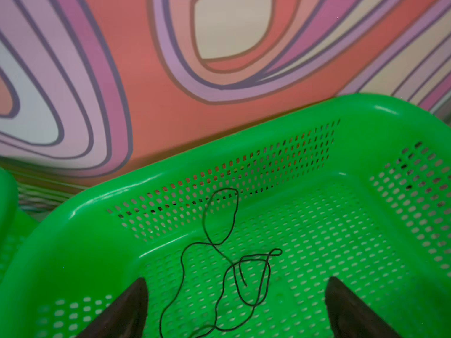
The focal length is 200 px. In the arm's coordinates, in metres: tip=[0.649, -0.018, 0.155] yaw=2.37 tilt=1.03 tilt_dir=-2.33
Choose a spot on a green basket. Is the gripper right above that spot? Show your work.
Green basket: at (384, 206)
Going straight down, the gripper lands at: (240, 300)
Error right in the image ≈ 0.172 m
Error up in the image ≈ 0.089 m
Image right, in the arm's axes = (cos(yaw), sin(yaw)) = (cos(2.37), sin(2.37)) = (-0.717, 0.697)
Image up, in the arm's axes = (-sin(yaw), cos(yaw)) = (-0.697, -0.717)
Move = error right × image right + error up × image up = 0.172 × (-0.717, 0.697) + 0.089 × (-0.697, -0.717) = (-0.185, 0.056) m
Goal = tip + move = (0.649, -0.018) + (-0.185, 0.056) = (0.464, 0.038) m
Distance to move = √((-0.185)² + 0.056²) = 0.193 m
Lined up (within 0.02 m)? 0.193 ≥ 0.02, so no
